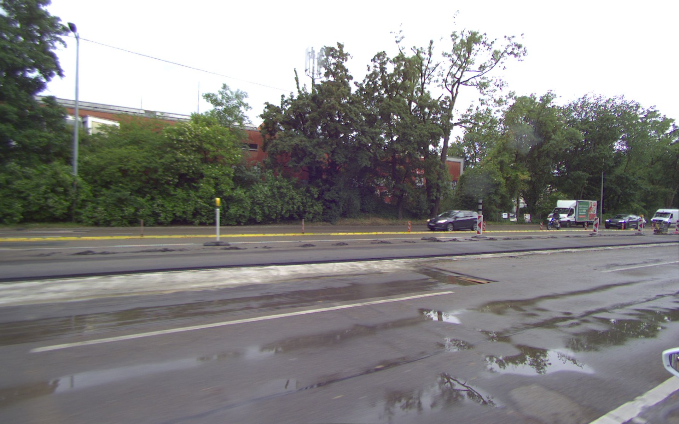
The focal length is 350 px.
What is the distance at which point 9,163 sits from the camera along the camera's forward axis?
16871 mm

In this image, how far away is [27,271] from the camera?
6.66m

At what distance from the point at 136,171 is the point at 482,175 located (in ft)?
100.0

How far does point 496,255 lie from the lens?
38.9 ft

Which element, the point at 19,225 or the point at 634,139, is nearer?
the point at 19,225

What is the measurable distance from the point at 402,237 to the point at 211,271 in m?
9.97

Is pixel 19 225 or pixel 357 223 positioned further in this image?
pixel 357 223

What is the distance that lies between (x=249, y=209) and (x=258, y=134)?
712 centimetres

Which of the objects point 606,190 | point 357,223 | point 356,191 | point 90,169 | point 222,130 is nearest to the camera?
point 90,169

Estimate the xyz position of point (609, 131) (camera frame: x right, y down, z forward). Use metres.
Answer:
(32.41, -9.72, 42.19)

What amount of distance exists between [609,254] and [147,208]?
72.8 feet

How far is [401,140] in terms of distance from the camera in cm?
2645

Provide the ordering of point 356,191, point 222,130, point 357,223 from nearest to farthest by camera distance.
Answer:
1. point 222,130
2. point 357,223
3. point 356,191

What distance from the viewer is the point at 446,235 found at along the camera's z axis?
59.9ft

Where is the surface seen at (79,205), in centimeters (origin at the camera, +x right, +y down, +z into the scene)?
(-1420, -46, 1878)

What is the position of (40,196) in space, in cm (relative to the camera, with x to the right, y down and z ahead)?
(-1511, -85, 1745)

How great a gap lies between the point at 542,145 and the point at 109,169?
4019cm

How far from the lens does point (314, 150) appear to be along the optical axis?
23.6m

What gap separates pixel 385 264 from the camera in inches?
376

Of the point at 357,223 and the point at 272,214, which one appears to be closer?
the point at 272,214

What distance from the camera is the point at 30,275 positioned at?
6.49 metres

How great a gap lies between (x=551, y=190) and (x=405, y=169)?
906 inches

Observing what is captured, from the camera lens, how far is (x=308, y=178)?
26882 millimetres
